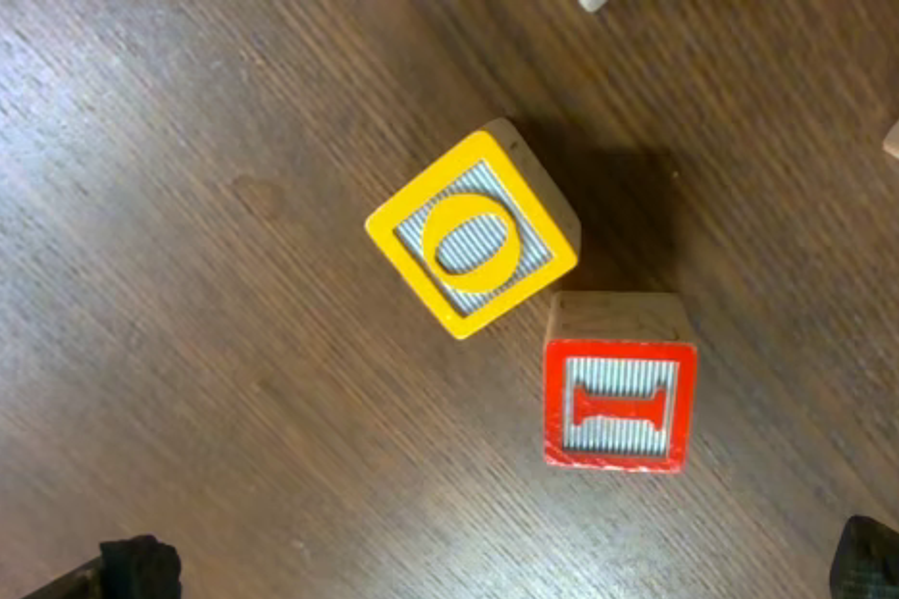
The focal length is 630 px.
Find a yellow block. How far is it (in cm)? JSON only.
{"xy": [488, 183], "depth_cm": 11.4}
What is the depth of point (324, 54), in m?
0.138
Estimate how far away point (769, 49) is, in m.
0.124
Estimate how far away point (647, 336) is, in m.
0.124
